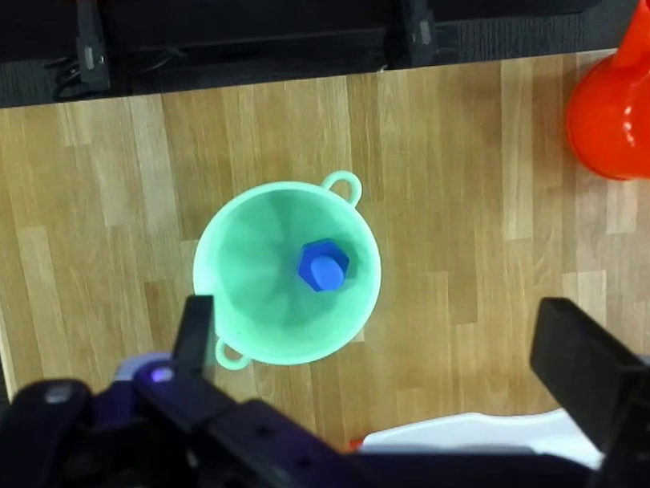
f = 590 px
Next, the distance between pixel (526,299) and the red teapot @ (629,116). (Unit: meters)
0.184
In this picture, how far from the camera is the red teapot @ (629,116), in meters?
0.476
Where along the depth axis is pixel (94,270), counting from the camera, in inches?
20.6
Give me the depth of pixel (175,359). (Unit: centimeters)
12.0
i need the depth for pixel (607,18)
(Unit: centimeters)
126.0
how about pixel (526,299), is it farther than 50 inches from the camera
No
